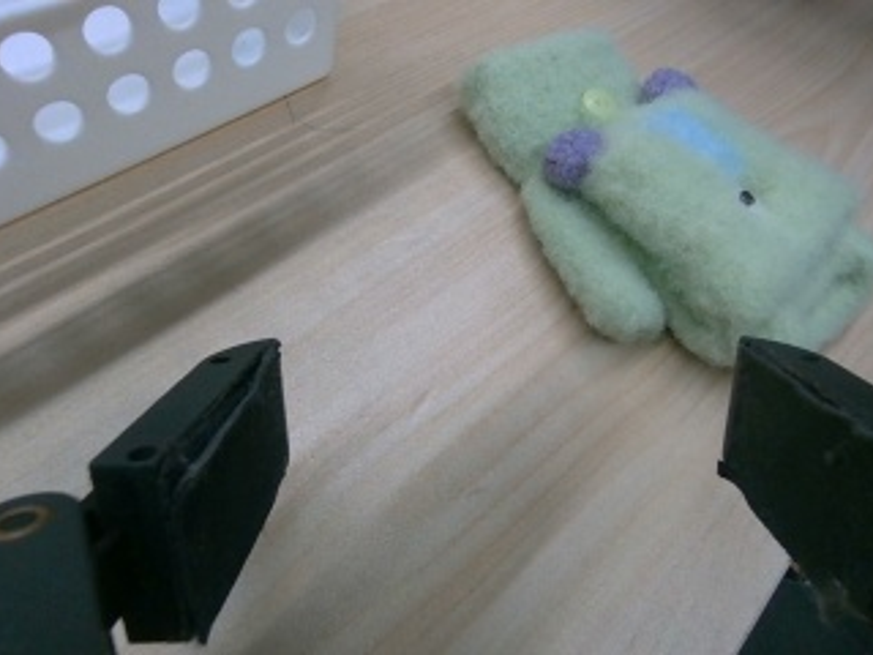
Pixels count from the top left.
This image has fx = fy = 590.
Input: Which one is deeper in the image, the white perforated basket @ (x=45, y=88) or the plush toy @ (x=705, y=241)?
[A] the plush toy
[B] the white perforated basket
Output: A
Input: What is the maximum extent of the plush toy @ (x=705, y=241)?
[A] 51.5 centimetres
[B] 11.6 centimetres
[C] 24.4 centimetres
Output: B
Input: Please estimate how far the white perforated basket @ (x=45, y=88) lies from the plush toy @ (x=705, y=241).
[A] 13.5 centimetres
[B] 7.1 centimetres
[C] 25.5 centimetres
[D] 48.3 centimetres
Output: A
